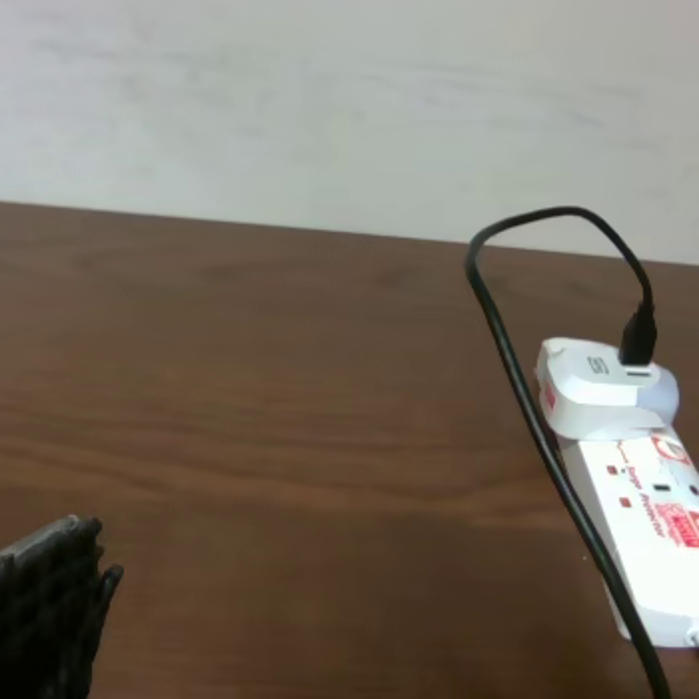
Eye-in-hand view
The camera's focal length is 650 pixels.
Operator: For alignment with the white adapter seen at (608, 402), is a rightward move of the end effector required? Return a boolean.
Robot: true
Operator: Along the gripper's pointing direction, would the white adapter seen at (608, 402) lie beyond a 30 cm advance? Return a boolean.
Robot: false
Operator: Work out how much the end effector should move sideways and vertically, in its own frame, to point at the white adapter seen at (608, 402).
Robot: right: 10.5 cm, down: 10.2 cm
